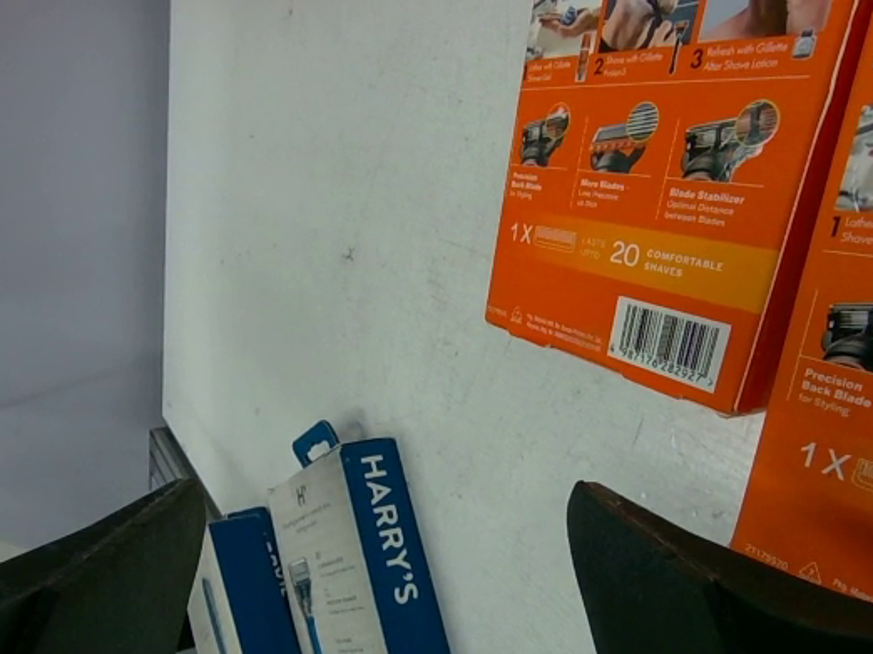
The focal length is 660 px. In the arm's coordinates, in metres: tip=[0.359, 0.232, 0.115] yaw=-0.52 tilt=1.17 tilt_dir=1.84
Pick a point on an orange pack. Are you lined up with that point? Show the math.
Orange pack: pixel (678, 121)
Going straight down, the gripper lands at: (674, 433)
Gap right in the image ~ 0.012 m
Gap up in the image ~ 0.086 m
Image right, in the arm's axes = (cos(yaw), sin(yaw)) = (cos(-0.52), sin(-0.52)) = (0.868, -0.497)
Image up, in the arm's axes = (-sin(yaw), cos(yaw)) = (0.497, 0.868)
Move = gap right * image right + gap up * image up = 0.012 * (0.868, -0.497) + 0.086 * (0.497, 0.868) = (0.053, 0.069) m
New position = tip + move = (0.359, 0.232) + (0.053, 0.069) = (0.412, 0.301) m
Length of the move = sqrt(0.053**2 + 0.069**2) = 0.087 m
Lined up (within 0.02 m)? 0.087 >= 0.02, so no
